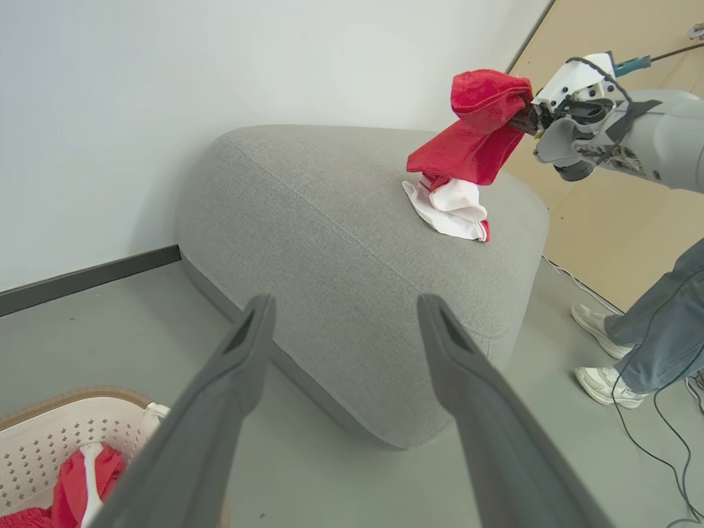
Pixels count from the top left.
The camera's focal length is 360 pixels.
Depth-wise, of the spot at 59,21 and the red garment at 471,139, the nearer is the spot at 59,21.
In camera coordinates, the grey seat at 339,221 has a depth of 19 inches.
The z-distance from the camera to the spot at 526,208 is 35 inches.
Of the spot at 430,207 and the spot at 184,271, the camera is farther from the spot at 184,271.
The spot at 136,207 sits 23 inches from the camera.
